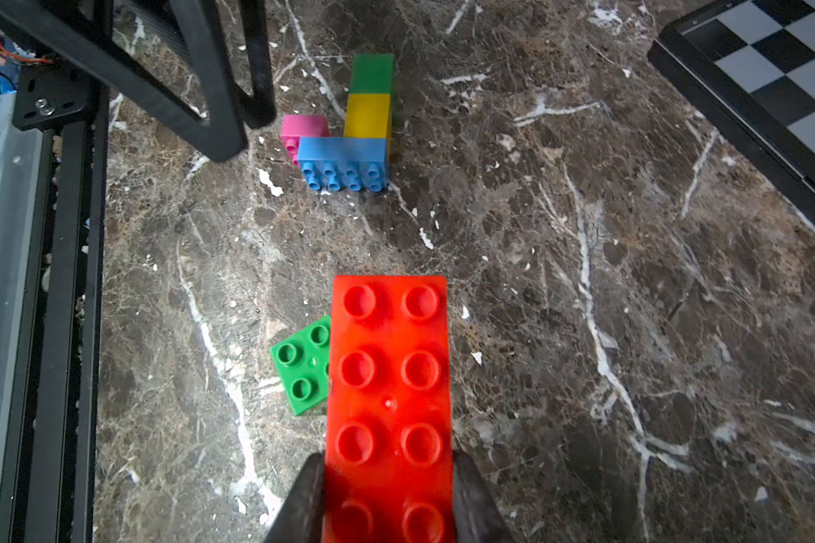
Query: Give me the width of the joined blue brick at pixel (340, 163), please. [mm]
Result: 36 mm.
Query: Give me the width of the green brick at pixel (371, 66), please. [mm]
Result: 32 mm.
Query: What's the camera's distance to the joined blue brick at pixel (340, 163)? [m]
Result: 0.249 m.
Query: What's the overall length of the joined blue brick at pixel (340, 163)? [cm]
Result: 6.3 cm.
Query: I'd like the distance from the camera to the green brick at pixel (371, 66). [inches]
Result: 10.7 in.
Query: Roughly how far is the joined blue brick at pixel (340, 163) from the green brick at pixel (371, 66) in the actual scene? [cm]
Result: 8.4 cm.
